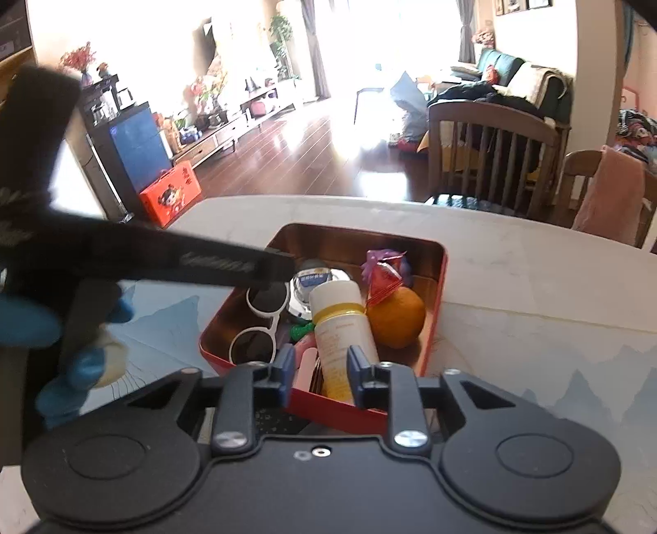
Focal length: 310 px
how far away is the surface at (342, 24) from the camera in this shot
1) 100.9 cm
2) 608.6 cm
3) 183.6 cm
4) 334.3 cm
4

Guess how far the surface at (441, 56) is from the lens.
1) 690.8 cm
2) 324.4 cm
2

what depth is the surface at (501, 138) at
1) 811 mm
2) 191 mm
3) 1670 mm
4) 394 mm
1

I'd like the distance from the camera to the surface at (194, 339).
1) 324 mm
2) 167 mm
1

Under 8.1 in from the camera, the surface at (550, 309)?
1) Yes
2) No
2

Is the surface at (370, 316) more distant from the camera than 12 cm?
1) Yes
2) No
1

